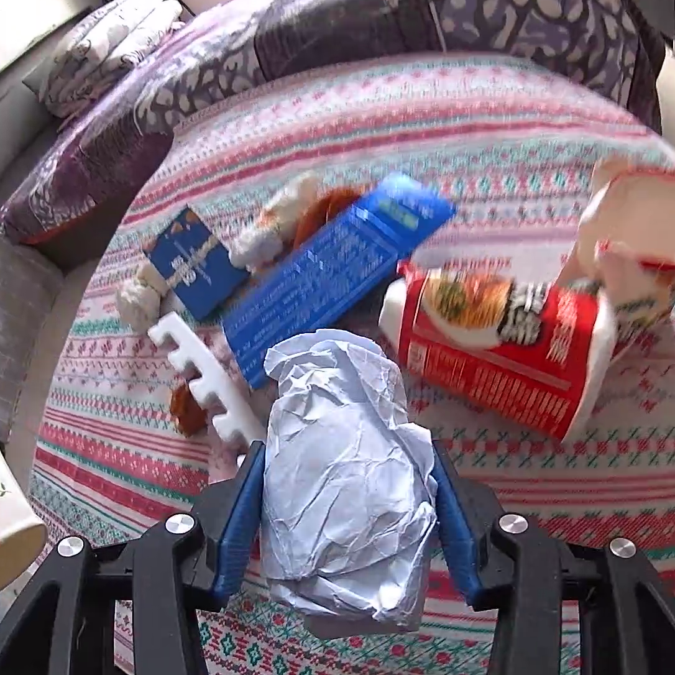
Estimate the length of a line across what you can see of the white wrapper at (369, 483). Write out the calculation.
Physical size: about 4.7 cm
Opposite edges: (265, 482), (436, 485)
Size in pixels = sqrt((436 - 265)^2 + (485 - 482)^2) = 171 px
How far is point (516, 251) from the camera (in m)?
0.210
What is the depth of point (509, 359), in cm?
14.5
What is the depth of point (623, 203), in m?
0.120
